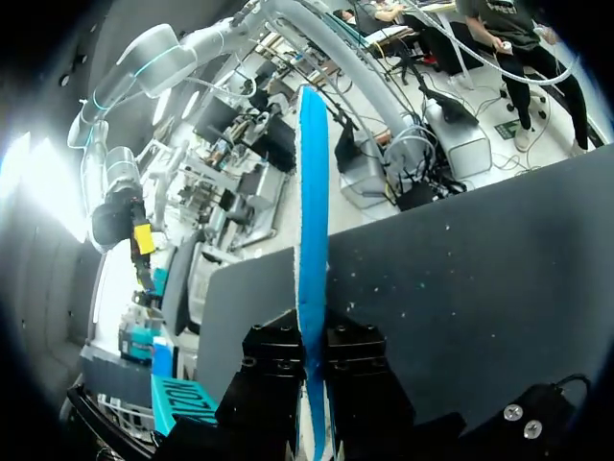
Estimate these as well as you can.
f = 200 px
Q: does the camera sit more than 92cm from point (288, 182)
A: Yes.
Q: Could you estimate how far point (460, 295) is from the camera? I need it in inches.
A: Around 6in.
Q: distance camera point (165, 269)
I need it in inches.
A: Around 80in.
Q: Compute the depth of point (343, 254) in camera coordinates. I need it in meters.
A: Around 0.27m.
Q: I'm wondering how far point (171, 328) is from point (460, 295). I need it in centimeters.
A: Around 138cm.
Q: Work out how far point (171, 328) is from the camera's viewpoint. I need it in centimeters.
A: Around 93cm.
